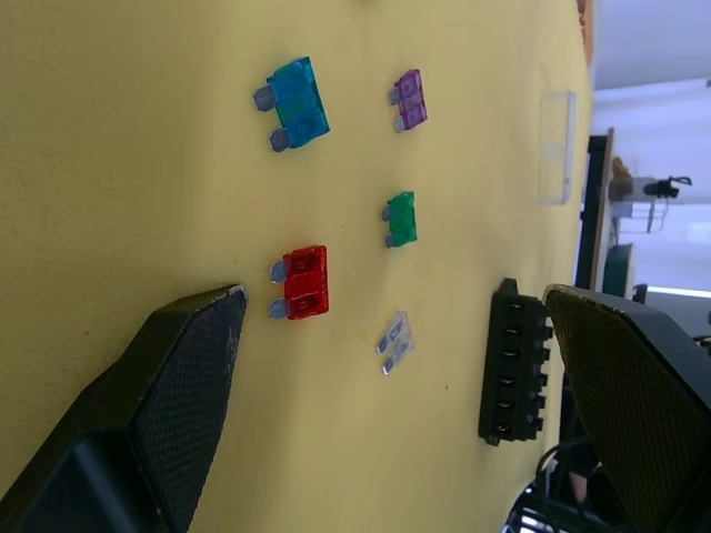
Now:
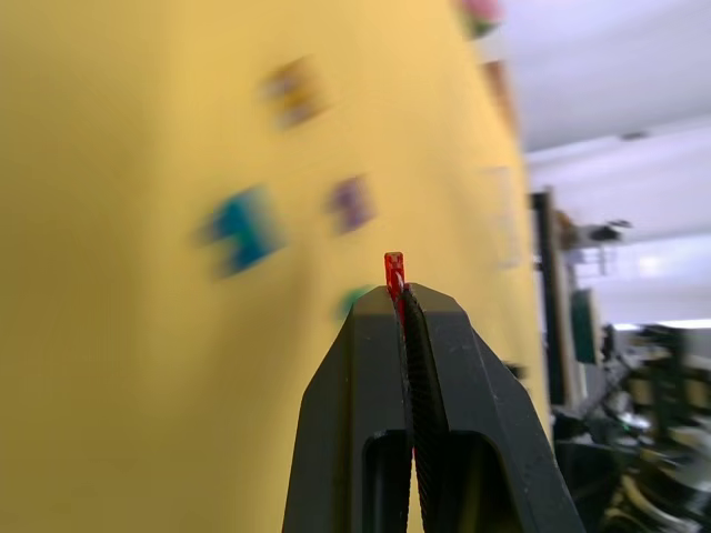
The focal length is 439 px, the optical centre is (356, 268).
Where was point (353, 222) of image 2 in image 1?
[406, 121]
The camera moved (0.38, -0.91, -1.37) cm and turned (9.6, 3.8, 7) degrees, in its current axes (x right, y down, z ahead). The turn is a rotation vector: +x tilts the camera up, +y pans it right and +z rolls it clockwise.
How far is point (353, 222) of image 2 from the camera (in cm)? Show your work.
In image 1: (406, 121)
Lens distortion: small
Corrected for the turn = (406, 121) rotated by (-9.6, -3.8, -7) degrees = (362, 196)
Shift in y = 196 - 222 = -26 px
Pixels from centre = 196 - 268 = -72 px
Depth = (focal length * move down - pixels from centre * move ahead) / shift = (439 * (-0.91) - (-72) * (-1.37)) / (-26) = (-399.49 - 98.64) / (-26) = -498.13 / (-26) = 19.2 cm
